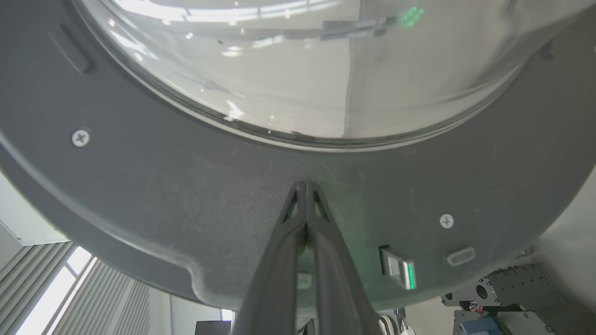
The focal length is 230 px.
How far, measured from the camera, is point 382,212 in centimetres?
12.5
